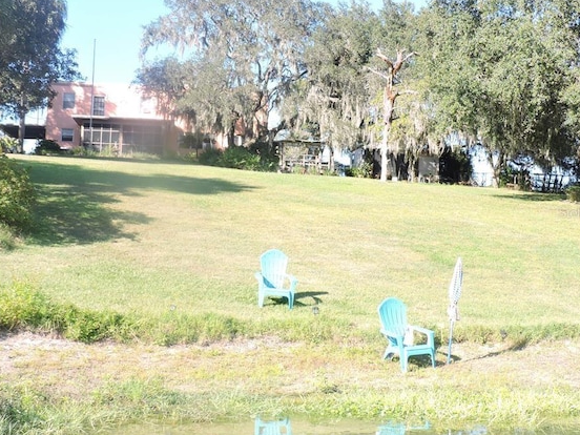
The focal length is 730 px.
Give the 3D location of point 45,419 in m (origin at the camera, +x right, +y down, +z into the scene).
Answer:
(-2.13, 1.76, 6.40)

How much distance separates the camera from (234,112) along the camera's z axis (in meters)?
41.8

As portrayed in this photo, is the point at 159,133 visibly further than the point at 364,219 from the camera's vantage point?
Yes

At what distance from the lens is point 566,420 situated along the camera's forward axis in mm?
7434

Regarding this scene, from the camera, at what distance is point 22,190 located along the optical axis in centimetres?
1475

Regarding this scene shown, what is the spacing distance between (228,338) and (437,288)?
17.0 ft

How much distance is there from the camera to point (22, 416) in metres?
6.30

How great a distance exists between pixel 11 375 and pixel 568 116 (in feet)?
64.6

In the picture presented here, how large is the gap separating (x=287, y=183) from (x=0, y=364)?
19577 mm

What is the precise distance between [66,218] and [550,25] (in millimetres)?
16199

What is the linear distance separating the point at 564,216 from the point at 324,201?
7.33 metres

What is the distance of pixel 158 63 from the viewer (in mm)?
44565

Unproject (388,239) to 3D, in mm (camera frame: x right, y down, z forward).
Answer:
(2370, 519, 17709)

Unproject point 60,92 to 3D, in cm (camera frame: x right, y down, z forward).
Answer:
(-1556, -844, 4952)

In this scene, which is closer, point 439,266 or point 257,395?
point 257,395

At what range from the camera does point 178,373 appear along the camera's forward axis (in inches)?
332

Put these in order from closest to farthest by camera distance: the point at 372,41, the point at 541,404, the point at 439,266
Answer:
the point at 541,404 < the point at 439,266 < the point at 372,41

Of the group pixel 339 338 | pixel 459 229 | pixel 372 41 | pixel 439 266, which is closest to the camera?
pixel 339 338

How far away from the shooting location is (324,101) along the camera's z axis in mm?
41906

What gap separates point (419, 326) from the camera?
10.5 m

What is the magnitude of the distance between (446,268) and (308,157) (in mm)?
29133

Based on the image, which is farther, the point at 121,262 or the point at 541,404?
the point at 121,262

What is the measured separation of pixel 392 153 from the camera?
141ft
